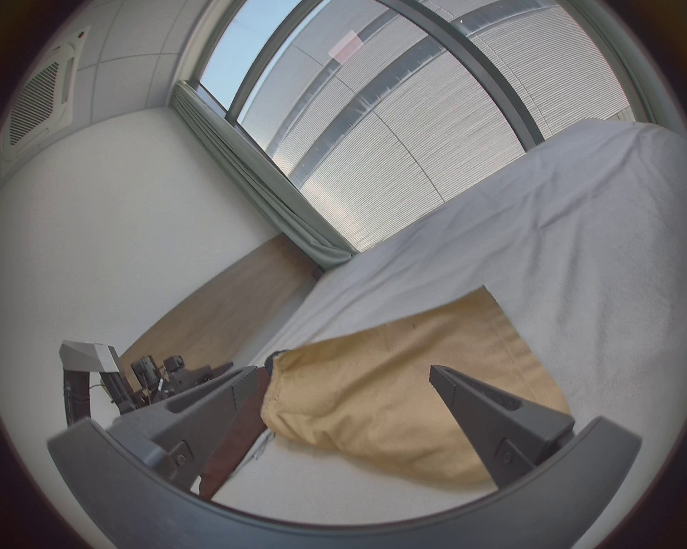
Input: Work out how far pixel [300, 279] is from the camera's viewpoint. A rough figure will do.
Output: 52 in
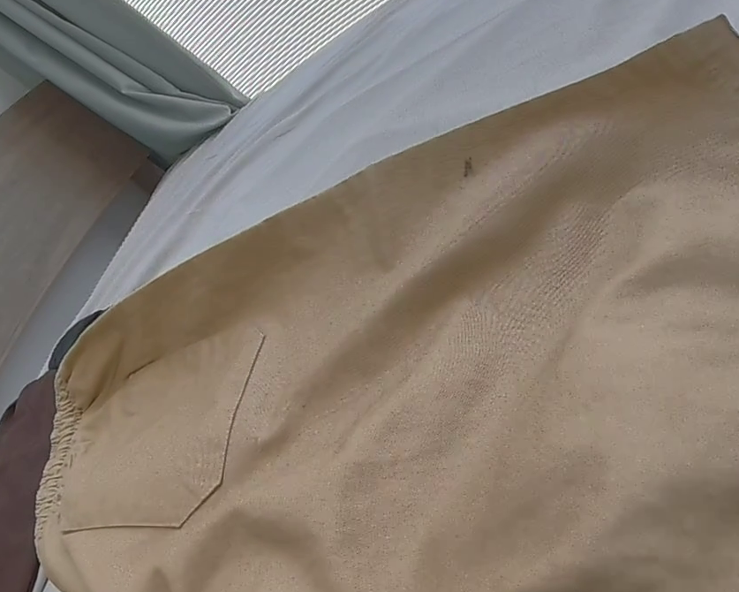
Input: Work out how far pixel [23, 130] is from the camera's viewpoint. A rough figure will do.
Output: 41 in
